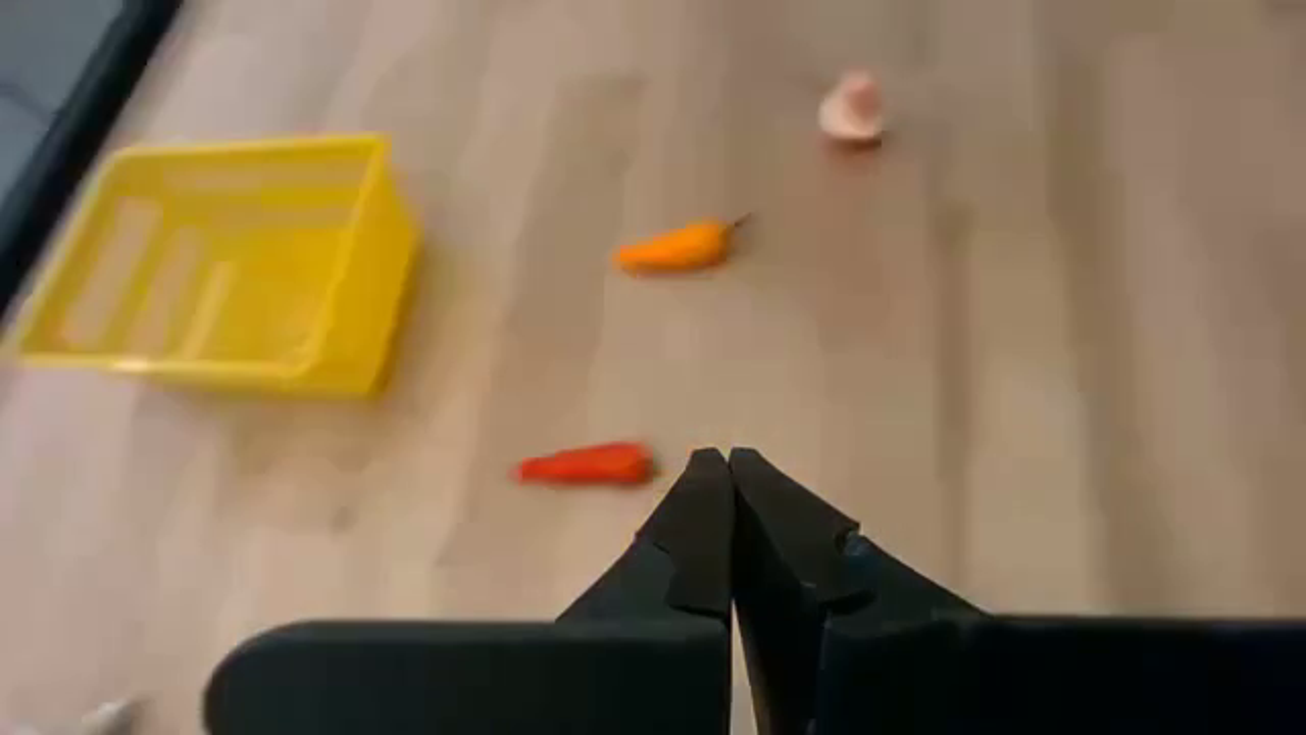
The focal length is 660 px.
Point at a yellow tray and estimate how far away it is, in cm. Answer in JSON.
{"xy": [225, 276], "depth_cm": 34.3}
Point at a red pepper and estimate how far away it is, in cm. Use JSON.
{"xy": [605, 462], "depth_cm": 25.5}
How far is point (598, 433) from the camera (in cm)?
27.1
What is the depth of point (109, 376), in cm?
33.2
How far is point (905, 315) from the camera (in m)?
0.269
